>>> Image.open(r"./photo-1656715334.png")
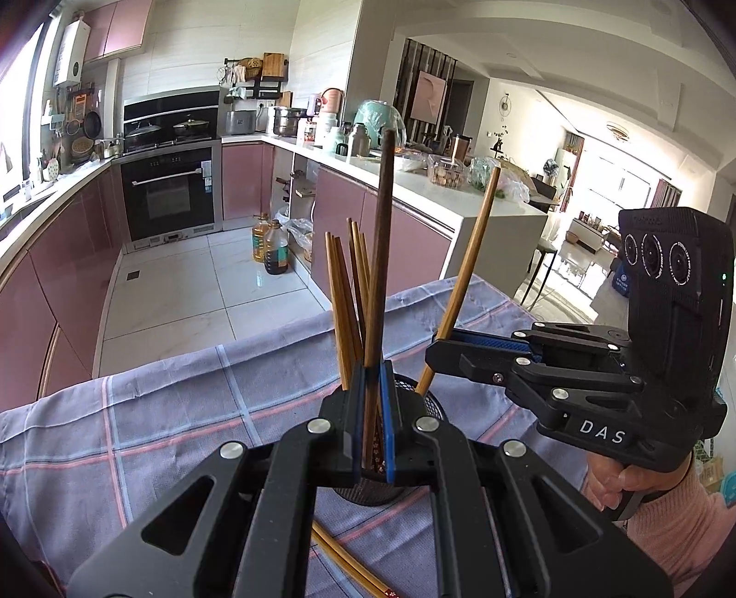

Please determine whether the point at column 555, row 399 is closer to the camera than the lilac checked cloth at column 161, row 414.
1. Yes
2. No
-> 1
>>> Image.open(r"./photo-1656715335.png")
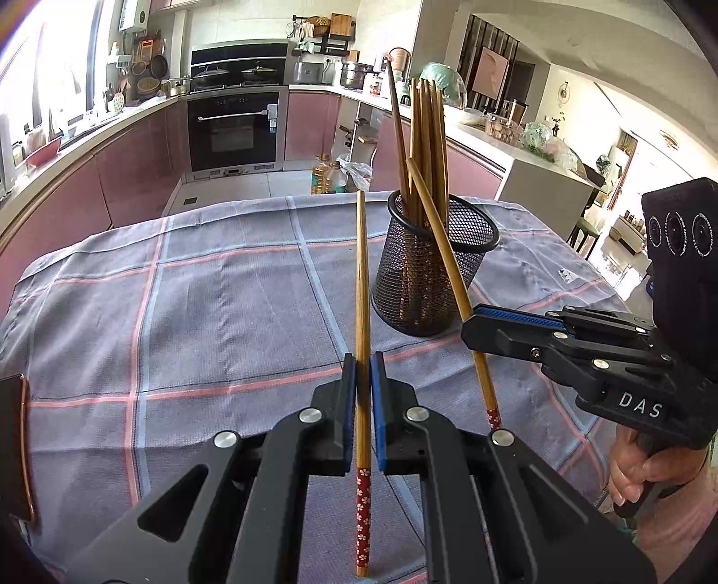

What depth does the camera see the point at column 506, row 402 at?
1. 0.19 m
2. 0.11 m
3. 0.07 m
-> 1
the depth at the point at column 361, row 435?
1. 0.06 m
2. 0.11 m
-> 2
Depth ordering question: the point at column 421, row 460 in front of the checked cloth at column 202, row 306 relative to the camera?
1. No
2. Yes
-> 2
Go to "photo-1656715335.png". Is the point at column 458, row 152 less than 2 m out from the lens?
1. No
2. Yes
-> 2
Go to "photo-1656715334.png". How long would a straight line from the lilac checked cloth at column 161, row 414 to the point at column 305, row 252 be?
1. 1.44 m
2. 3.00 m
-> 1
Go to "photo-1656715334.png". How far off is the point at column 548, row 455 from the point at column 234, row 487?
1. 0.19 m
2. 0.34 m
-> 2
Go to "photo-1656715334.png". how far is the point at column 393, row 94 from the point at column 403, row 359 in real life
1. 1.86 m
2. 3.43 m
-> 2
